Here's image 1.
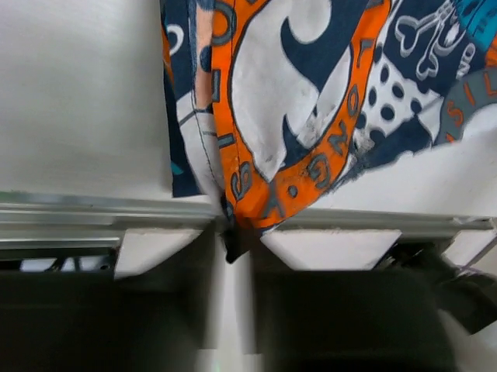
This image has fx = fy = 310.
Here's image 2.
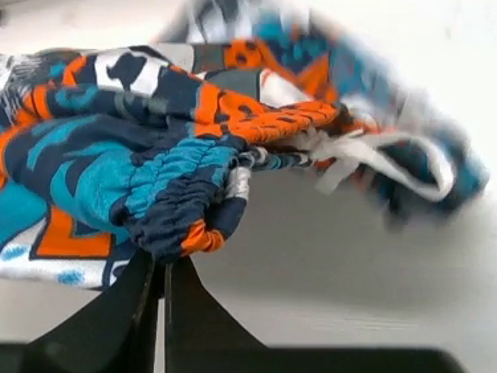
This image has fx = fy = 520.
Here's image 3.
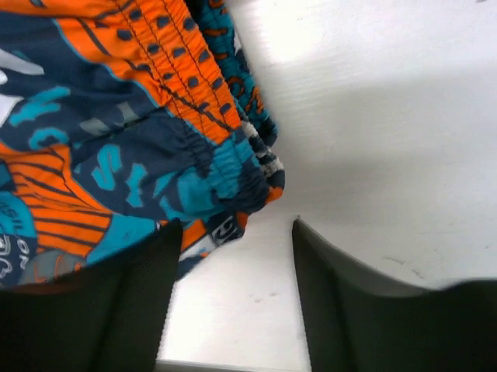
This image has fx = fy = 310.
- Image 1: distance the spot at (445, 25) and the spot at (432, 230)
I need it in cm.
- 39.5 cm
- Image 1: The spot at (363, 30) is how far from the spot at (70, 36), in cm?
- 18.8 cm
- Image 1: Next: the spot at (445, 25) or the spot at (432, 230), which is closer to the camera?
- the spot at (445, 25)
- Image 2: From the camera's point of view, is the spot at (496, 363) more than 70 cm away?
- no
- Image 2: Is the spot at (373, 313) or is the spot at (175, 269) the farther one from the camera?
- the spot at (373, 313)
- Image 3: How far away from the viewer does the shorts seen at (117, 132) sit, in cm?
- 17.4 cm
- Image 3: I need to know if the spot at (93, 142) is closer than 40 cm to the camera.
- yes
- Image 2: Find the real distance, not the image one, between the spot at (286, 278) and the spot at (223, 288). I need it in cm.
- 7.1 cm
